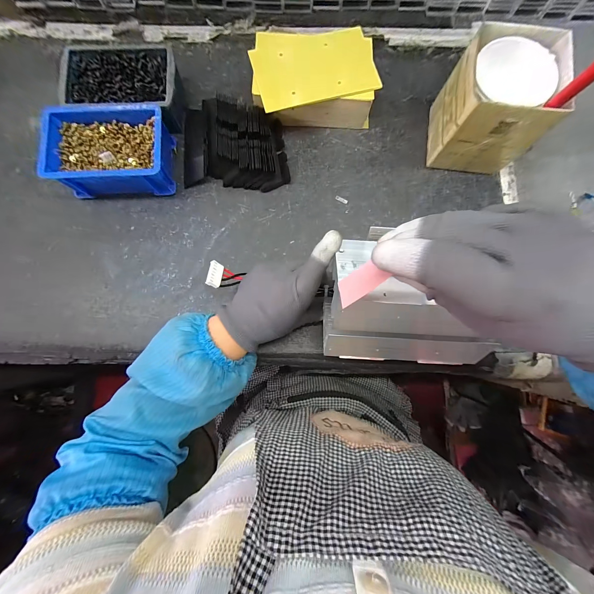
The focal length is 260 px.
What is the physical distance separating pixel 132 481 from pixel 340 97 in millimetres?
494

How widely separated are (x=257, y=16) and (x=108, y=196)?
0.38 meters

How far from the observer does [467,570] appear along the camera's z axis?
0.542 feet

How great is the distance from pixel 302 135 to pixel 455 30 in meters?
0.34

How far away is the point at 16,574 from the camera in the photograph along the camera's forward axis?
0.17 m

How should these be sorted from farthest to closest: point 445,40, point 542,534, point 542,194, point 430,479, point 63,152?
point 542,534 > point 445,40 > point 542,194 > point 63,152 > point 430,479

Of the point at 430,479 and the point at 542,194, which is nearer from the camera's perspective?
the point at 430,479

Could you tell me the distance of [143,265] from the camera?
1.140ft

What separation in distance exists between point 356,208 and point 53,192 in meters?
0.43

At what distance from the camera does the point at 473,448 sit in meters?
0.68

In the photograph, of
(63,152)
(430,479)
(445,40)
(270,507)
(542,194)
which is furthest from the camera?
(445,40)

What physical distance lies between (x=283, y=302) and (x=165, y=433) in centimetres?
18.3

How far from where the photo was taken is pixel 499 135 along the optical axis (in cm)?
31.5

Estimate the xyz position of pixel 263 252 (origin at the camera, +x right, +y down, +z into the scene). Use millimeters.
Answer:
(-47, -62, 359)

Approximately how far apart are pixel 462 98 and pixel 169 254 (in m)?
0.42

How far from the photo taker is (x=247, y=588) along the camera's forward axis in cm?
13.8

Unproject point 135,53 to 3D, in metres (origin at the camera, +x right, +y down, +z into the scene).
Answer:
(-0.220, -0.332, 0.348)

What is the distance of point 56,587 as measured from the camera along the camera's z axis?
0.15 m

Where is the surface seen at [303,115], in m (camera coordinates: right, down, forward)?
(0.010, -0.265, 0.373)

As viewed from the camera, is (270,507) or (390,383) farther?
(390,383)

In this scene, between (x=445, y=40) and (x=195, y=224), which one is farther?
(x=445, y=40)

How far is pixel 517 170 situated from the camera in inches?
15.44

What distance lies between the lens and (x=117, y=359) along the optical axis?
1.094ft
